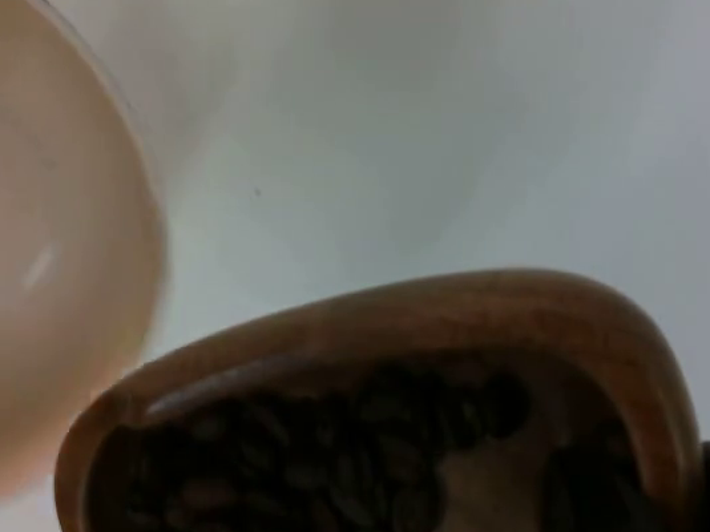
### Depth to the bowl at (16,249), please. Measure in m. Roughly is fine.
0.33 meters, roughly.

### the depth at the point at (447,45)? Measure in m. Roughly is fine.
Its depth is about 0.34 meters.

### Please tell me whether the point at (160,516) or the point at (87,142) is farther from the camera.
The point at (87,142), it's more distant.

